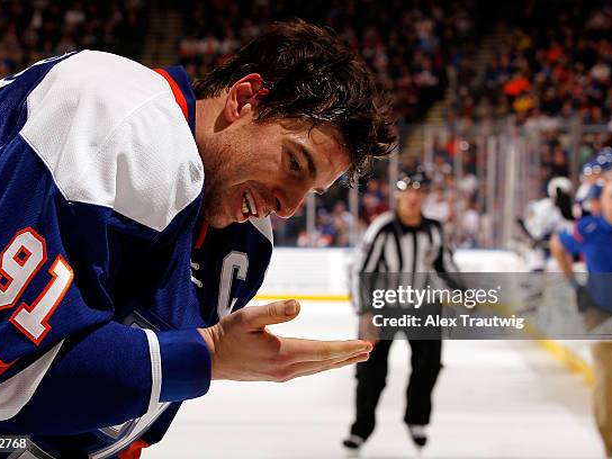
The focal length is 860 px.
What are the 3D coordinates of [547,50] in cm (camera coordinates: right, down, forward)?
(406, -302, 1456)

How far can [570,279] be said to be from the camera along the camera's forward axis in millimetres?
2759

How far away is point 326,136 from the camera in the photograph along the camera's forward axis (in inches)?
40.0

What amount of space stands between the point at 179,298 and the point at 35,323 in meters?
0.24

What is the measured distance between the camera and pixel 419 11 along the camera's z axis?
15546 mm

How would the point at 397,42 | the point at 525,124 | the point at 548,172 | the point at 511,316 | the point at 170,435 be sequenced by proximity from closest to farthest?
the point at 511,316 < the point at 170,435 < the point at 548,172 < the point at 525,124 < the point at 397,42

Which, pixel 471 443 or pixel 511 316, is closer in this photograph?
pixel 511 316

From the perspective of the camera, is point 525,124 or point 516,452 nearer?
point 516,452

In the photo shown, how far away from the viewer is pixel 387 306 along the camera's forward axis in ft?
4.78

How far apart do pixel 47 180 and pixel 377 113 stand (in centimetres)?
45

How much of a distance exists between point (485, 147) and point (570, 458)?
5.72 metres

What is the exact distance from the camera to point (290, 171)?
102cm

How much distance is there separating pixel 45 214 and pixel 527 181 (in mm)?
8762

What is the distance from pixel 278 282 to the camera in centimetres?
854

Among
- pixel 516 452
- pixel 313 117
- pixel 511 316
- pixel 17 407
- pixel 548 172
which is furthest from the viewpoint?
pixel 548 172

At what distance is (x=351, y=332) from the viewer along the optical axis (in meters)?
2.96

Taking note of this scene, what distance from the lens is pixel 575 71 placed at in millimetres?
13945

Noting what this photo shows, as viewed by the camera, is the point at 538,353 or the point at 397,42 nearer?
the point at 538,353

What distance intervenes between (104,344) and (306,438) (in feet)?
11.9

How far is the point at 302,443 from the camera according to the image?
4203 millimetres

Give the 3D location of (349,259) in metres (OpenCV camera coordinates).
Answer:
(0.46, 0.31, 9.10)

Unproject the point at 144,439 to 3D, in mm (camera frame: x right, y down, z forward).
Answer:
(-229, 297, 1219)

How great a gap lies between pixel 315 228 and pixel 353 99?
8277 millimetres
